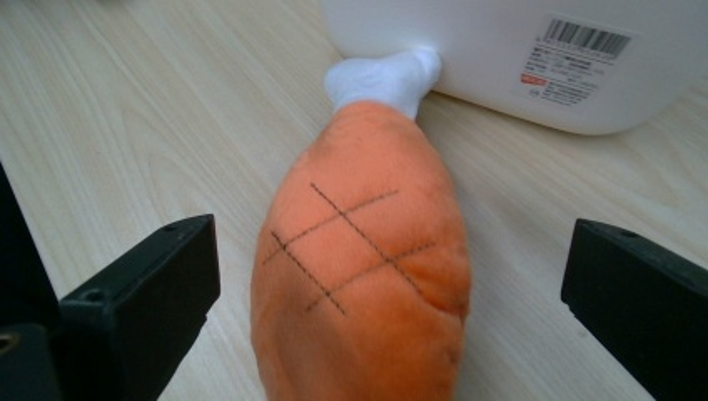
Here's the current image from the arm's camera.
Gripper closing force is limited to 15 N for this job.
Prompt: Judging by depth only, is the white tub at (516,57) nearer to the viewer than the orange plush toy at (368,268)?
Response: No

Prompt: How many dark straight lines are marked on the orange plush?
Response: There are four dark lines on the orange plush.

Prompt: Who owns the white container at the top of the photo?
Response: I can't tell from the photo who owns the white container.

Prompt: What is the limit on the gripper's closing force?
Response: 15 N

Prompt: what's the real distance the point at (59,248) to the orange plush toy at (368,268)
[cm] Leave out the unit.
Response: 16.6

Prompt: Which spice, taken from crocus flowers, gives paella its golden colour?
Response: Saffron

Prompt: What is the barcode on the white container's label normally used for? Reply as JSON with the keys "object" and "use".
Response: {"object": "barcode", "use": "scanning to identify a product"}

